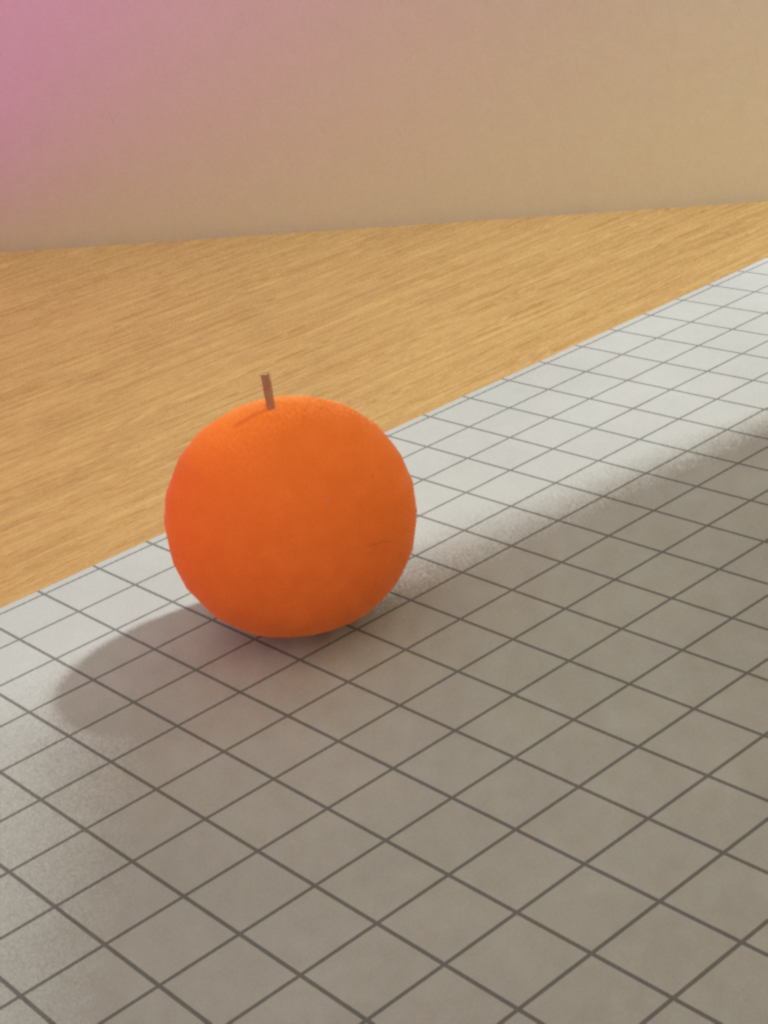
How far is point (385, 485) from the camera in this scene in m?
0.45

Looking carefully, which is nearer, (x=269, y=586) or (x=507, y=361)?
(x=269, y=586)

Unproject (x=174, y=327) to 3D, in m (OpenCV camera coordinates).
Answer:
(-0.394, -0.347, 3.148)

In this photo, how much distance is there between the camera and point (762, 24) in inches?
126.44

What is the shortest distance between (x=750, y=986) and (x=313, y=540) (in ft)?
0.56

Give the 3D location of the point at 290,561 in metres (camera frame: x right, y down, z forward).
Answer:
(-0.024, 0.013, 0.438)

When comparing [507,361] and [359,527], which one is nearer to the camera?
[359,527]

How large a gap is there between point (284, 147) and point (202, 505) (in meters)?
3.25

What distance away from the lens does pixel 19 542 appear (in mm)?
2308

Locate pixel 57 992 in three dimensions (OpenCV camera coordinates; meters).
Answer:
(-0.067, 0.099, 0.346)

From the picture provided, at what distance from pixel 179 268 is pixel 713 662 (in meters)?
3.20

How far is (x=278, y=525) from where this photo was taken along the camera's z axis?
43.6 centimetres

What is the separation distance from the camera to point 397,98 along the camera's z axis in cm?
348.1

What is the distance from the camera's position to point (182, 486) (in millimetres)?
452

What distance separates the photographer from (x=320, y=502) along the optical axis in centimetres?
43.7

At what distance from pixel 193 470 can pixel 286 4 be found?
10.466 feet

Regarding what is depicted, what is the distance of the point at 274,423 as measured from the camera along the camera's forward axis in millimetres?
449

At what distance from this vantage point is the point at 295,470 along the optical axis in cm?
43.9

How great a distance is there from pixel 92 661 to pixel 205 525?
0.07 m
